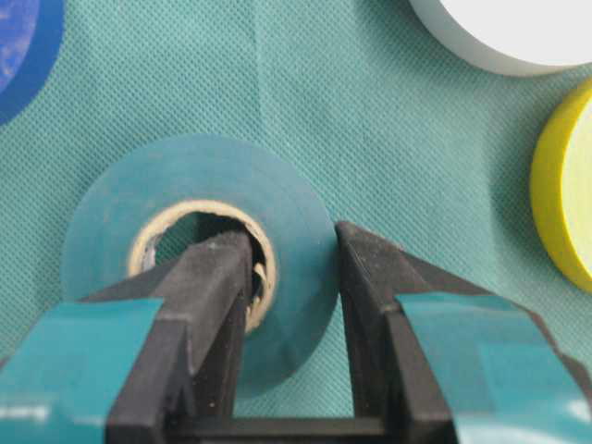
(1) What's the depth of the spot at (283, 265) in this frame in centimeters? Round it. Tell me briefly.
Solution: 15 cm, roughly.
(2) dist the spot at (244, 95) to the spot at (260, 218) in centimeters? Round it. Tell me briefly.
Solution: About 4 cm.
(3) Give me the range from the camera to the spot at (135, 219). Measure in centimeters. Round it. Tell me briefly.
Solution: About 14 cm from the camera.
(4) Distance, the spot at (135, 219) to the spot at (368, 405) in centimeters? Round it. Tell me briefly.
Solution: Just about 7 cm.
(5) Which has the larger depth value, the spot at (543, 246) or the spot at (368, 405)? Tell me briefly.
Solution: the spot at (543, 246)
(6) Camera-to-spot at (38, 89) range in centimeters? Round it. Answer in a sentence.
Solution: The depth is 16 cm.
(7) Compute the depth of the spot at (244, 95) in camera coordinates. Measure in centimeters. Round it. Answer in a sentence.
Solution: The camera is 16 cm from the spot at (244, 95).
